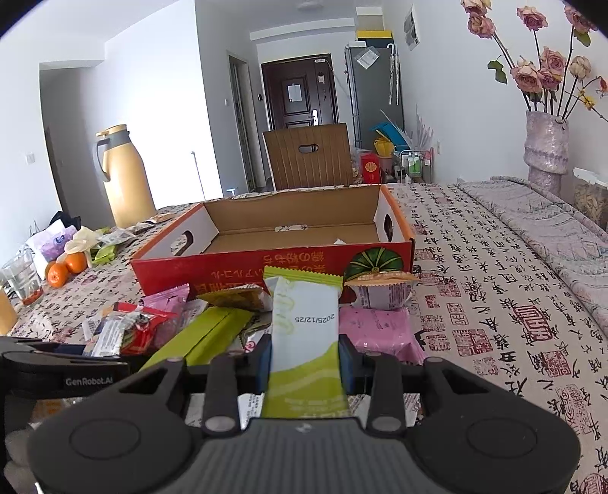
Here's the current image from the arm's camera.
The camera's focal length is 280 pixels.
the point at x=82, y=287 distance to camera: 16.3in
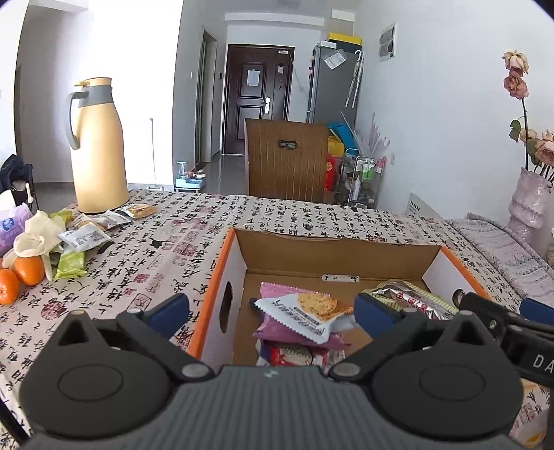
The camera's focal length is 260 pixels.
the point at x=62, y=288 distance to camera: 10.9in
